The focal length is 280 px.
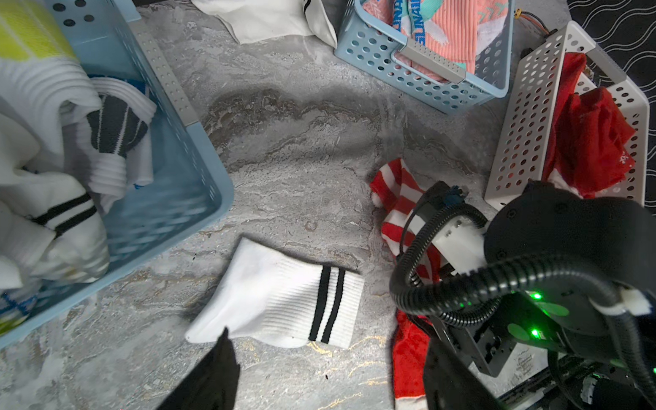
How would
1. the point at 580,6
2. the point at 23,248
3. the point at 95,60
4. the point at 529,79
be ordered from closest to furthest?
1. the point at 23,248
2. the point at 95,60
3. the point at 529,79
4. the point at 580,6

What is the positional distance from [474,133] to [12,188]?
1.612ft

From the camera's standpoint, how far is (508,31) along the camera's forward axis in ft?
1.15

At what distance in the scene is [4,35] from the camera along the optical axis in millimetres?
167

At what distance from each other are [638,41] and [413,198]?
2.016 feet

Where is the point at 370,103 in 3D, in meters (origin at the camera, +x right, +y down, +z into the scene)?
(0.055, -0.123, 0.362)

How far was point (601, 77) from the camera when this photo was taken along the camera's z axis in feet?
1.50

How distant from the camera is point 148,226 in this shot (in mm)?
254

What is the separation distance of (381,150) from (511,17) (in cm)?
23.4

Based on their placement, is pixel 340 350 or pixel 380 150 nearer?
pixel 340 350

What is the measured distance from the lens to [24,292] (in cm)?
20.6

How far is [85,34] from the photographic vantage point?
252mm

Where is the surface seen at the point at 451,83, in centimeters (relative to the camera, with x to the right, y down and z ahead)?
(14.9, -13.7, 33.6)

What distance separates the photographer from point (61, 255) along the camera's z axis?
7.99 inches

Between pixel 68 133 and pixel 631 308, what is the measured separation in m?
0.33

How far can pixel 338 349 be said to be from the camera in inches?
11.97

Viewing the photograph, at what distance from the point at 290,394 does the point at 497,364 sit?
0.19 meters

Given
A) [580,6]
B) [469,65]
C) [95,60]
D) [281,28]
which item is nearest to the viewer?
[95,60]

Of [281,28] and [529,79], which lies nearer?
[281,28]

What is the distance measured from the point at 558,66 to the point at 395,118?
24.2 centimetres

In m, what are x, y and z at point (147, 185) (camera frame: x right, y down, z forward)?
(-0.162, -0.017, 0.257)

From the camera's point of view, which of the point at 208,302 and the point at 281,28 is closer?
the point at 208,302

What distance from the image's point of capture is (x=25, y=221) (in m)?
0.19
